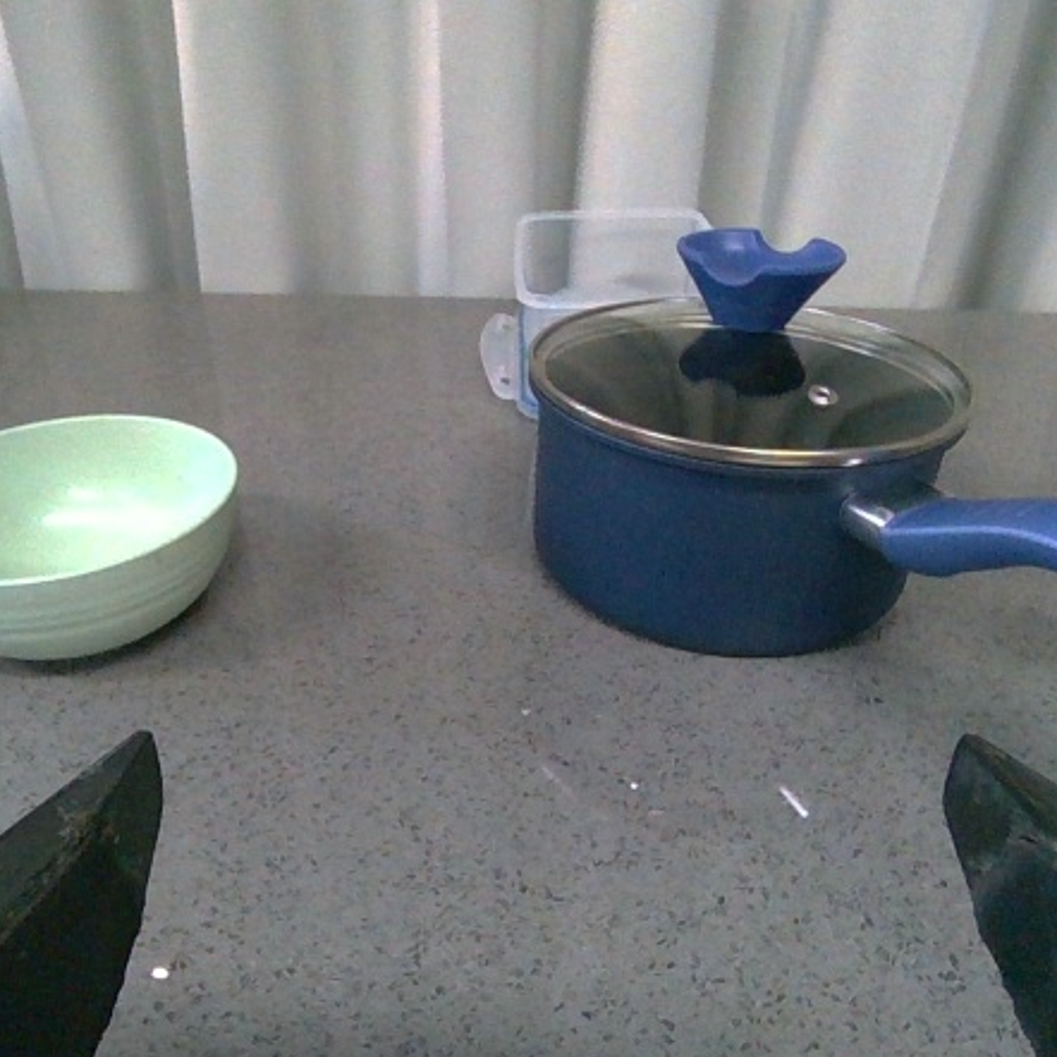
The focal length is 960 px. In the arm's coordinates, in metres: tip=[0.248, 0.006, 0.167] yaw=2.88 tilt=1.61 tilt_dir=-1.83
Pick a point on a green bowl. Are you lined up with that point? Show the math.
Green bowl: at (60, 539)
Spot straight below the gripper: below the image
Gap right in the image ≈ -0.189 m
Gap up in the image ≈ 0.296 m
Image right, in the arm's axes = (cos(yaw), sin(yaw)) = (cos(2.88), sin(2.88)) = (-0.966, 0.259)
Image up, in the arm's axes = (-sin(yaw), cos(yaw)) = (-0.259, -0.966)
Move = gap right · image right + gap up · image up = -0.189 · (-0.966, 0.259) + 0.296 · (-0.259, -0.966) = (0.106, -0.335) m
New position = tip + move = (0.248, 0.006) + (0.106, -0.335) = (0.354, -0.329) m
Distance to move = √(0.106² + (-0.335)²) = 0.351 m
Lined up (within 0.02 m)? 0.351 ≥ 0.02, so no
